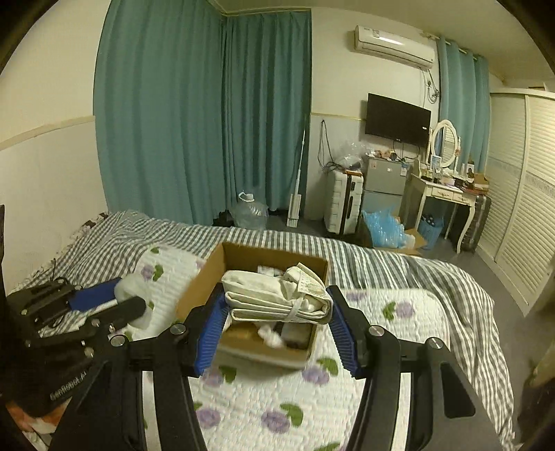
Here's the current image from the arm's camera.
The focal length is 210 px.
3D dist the small fridge at x=385, y=187 to the bed stand teal curtains at x=208, y=114: 6 ft
farthest of the white plush at x=133, y=287 and the bed stand teal curtains at x=208, y=114: the bed stand teal curtains
range delta the small fridge at x=385, y=187 minus the point at x=177, y=84: 2 ft
closer to camera (the suitcase at x=342, y=201 vs the point at x=299, y=179): the suitcase at x=342, y=201
farther target (the point at x=341, y=364, the dressing table at x=447, y=197): the dressing table at x=447, y=197
the point at x=154, y=334 observed depth: 1 ft
